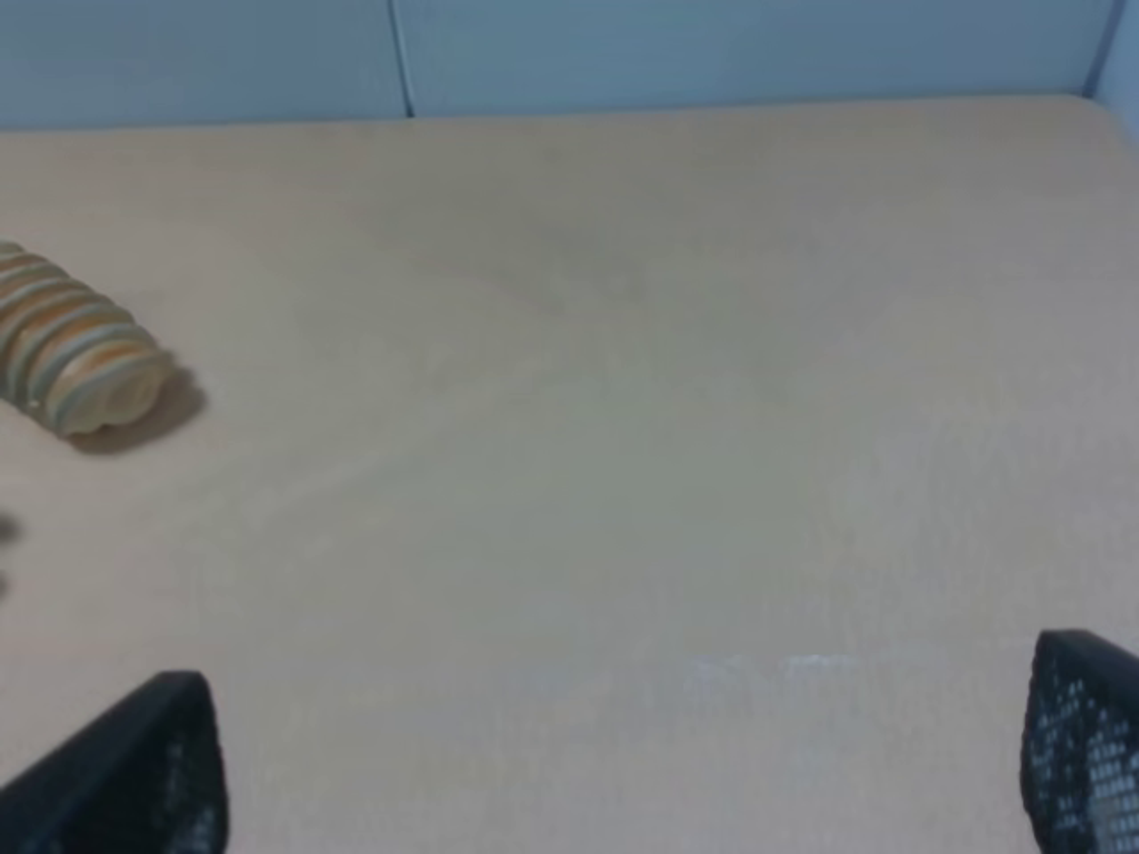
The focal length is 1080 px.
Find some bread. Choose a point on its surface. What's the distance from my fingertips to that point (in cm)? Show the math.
Where the fingertips would meet: pixel (595, 698), depth ≈ 12.0 cm
Bread: pixel (80, 365), depth ≈ 46.0 cm
Ahead = object depth - fingertip depth = 46.0 - 12.0 = 34.0 cm
Right of the fingertips ≈ -21.0 cm
Down from the fingertips ≈ -5.6 cm
Distance = sqrt(ahead^2 + right^2 + down^2) = sqrt(34.0^2 + (-21.0)^2 + (-5.6)^2) = 40.4 cm
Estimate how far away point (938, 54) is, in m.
0.683
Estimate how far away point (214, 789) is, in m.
0.118
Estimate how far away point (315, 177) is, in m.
0.641
